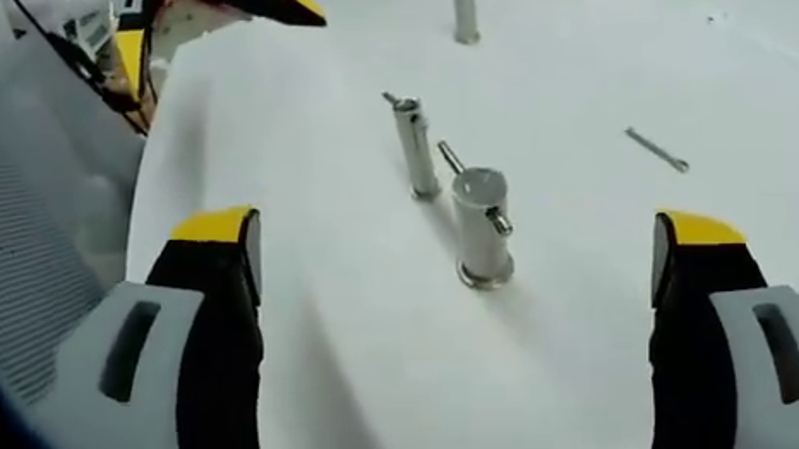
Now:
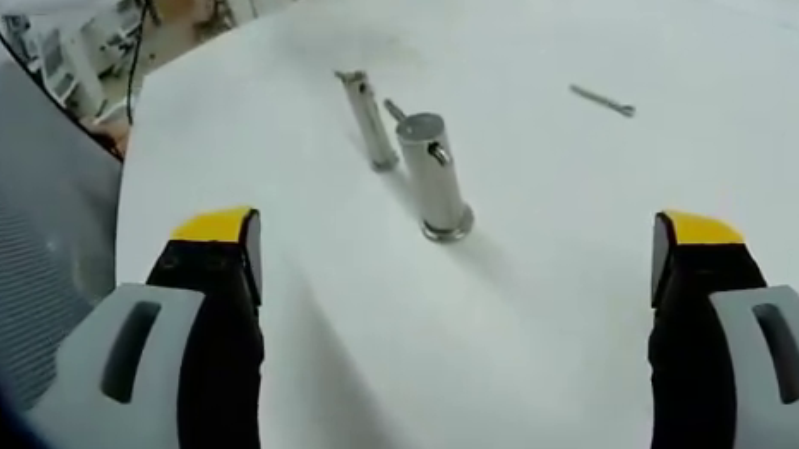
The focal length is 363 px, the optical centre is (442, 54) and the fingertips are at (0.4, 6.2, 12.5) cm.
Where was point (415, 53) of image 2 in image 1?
[466, 76]
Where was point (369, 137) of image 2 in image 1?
[412, 163]
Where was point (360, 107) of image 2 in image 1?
[408, 134]
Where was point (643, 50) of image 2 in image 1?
[700, 97]
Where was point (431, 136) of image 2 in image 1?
[491, 199]
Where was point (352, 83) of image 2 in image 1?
[403, 111]
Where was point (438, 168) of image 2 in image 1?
[493, 233]
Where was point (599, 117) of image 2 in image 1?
[651, 169]
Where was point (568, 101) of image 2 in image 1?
[620, 148]
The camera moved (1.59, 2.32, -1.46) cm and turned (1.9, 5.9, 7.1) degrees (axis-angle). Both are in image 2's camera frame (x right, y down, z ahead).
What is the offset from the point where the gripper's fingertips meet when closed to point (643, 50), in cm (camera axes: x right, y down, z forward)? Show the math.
In image 1: (700, 97)
Lens distortion: too large to triangulate
Depth by eye ≈ 27.0 cm
Right of the camera ≈ 16.8 cm
Down from the camera ≈ -0.3 cm
Offset = (right, down, depth) - fingertips = (16.8, -0.3, 27.0) - (0.4, 6.2, 12.5) = (16.4, -6.5, 14.5) cm
Would the fingertips close on that exact spot? no
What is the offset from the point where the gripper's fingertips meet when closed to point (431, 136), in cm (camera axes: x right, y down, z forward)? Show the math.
In image 1: (491, 199)
Lens distortion: too large to triangulate
Depth by eye ≈ 13.1 cm
Right of the camera = (x - centre x) * depth / focal length = (431 - 442) * 13.1 / 363 = -0.4 cm
Down from the camera = (y - centre y) * depth / focal length = (136 - 54) * 13.1 / 363 = 3.0 cm
Offset = (right, down, depth) - fingertips = (-0.4, 3.0, 13.1) - (0.4, 6.2, 12.5) = (-0.8, -3.2, 0.6) cm
Would the fingertips close on that exact spot? no
